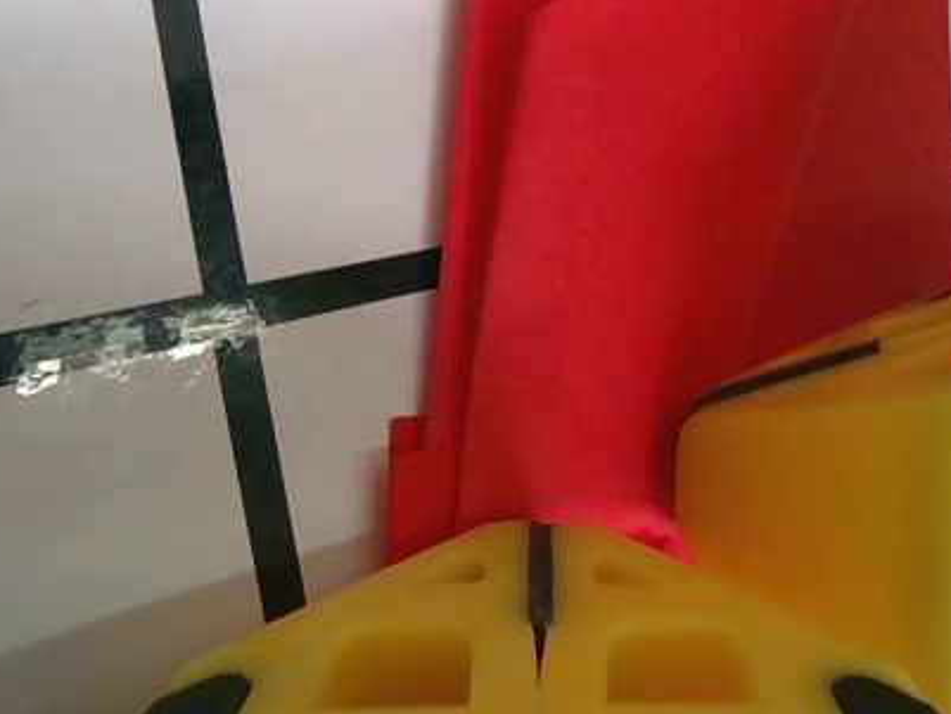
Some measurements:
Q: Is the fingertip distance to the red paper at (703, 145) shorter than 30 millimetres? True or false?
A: false
